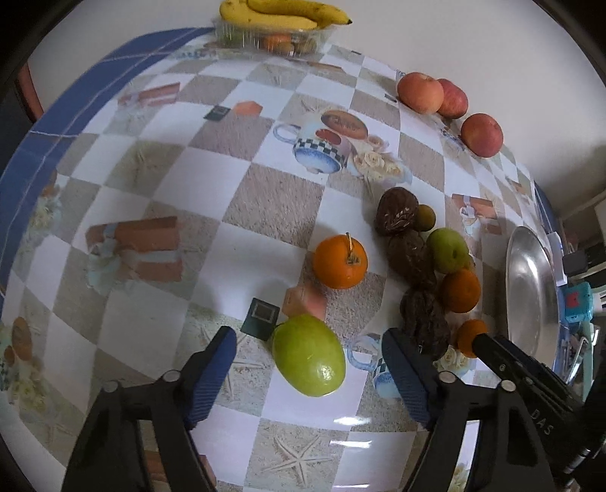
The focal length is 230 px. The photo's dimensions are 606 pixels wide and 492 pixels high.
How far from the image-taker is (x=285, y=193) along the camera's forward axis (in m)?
0.178

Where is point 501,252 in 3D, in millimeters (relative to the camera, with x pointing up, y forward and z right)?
(18, 228, 256)

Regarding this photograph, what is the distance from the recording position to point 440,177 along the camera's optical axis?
227 millimetres

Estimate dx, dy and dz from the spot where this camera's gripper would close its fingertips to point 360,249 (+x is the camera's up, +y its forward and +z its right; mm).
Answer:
(45, 17, 35)

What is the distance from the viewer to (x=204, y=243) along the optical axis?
0.153m

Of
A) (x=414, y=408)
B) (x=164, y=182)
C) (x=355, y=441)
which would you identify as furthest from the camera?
(x=164, y=182)

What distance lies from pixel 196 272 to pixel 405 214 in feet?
0.527

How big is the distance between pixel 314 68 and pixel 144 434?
449mm

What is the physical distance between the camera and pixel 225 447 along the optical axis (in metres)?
0.116

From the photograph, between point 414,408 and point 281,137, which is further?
point 281,137

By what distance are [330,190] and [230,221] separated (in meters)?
0.086

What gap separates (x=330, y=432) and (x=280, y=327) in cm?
9.1

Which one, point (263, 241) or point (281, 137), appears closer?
point (263, 241)

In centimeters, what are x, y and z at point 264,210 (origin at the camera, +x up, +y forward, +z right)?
(4.2, 17.0, -3.2)

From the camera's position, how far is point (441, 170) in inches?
9.06

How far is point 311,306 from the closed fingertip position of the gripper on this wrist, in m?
0.029

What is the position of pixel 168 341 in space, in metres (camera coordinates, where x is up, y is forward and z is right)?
(-0.050, 0.130, -0.092)

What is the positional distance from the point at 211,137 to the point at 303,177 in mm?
96

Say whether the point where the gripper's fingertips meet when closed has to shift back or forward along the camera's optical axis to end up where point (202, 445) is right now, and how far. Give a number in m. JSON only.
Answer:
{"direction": "back", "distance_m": 0.018}

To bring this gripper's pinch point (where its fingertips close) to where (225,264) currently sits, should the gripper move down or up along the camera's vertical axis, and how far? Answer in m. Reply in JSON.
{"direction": "up", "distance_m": 0.036}

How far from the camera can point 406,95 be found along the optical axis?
24.8 centimetres

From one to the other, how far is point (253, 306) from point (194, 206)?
8.8 cm

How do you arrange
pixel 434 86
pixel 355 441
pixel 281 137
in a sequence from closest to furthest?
pixel 355 441, pixel 281 137, pixel 434 86

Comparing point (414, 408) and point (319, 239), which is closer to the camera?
point (414, 408)

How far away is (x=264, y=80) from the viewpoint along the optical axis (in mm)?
213

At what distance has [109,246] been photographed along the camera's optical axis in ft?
0.436

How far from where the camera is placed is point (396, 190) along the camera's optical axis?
6.71 inches
